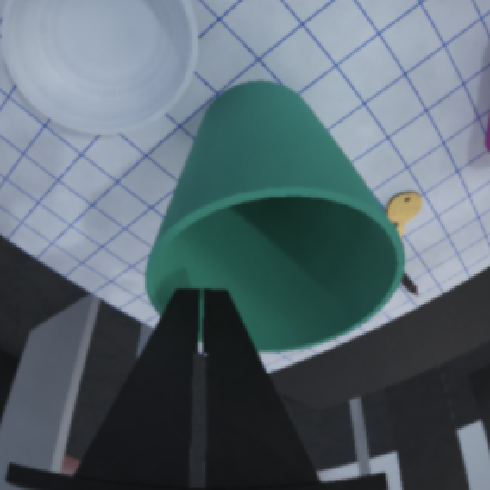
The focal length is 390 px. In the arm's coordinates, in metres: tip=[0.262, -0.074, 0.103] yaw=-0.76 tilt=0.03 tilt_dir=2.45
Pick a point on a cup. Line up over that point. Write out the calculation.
Cup: pixel (276, 242)
Where the gripper would land: (211, 136)
Gap right in the image ≈ 0.036 m
Gap up in the image ≈ -0.032 m
Image right, in the arm's axes = (cos(yaw), sin(yaw)) = (cos(-0.76), sin(-0.76)) = (0.725, -0.689)
Image up, in the arm's axes = (-sin(yaw), cos(yaw)) = (0.689, 0.725)
Move = gap right * image right + gap up * image up = 0.036 * (0.725, -0.689) + (-0.032) * (0.689, 0.725) = (0.004, -0.048) m
Goal = tip + move = (0.262, -0.074) + (0.004, -0.048) = (0.266, -0.122) m
Distance to move = sqrt(0.004^2 + (-0.048)^2) = 0.048 m
Lined up before the move (within 0.02 m)? 0.048 >= 0.02, so no
